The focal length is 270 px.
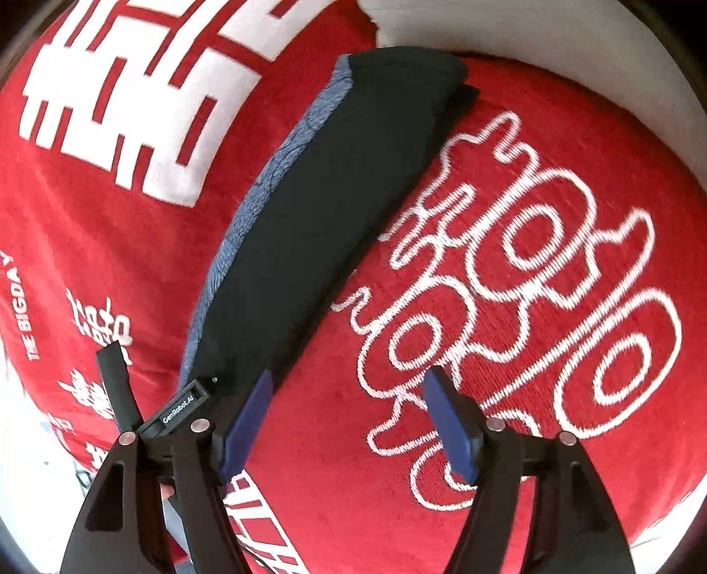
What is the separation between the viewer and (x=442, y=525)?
108 millimetres

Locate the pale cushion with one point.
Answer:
(552, 35)

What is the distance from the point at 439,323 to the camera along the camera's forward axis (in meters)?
0.131

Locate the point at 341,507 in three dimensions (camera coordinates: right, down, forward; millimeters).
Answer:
(-4, 147, 153)

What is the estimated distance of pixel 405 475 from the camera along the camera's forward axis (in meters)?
0.128

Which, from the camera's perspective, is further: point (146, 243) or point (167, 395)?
point (167, 395)

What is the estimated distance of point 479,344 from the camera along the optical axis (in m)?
0.116

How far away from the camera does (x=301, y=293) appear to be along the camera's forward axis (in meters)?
0.194

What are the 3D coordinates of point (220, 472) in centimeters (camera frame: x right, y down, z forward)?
(-3.7, 5.0, 6.3)

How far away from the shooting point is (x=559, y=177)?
3.68 inches

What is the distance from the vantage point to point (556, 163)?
0.093m

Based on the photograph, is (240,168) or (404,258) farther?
(240,168)

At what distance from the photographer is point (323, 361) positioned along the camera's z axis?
0.179 m

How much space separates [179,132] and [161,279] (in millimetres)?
195

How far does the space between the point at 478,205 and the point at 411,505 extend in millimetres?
171

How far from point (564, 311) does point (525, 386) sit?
0.038m

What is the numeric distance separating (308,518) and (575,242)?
26.0 cm
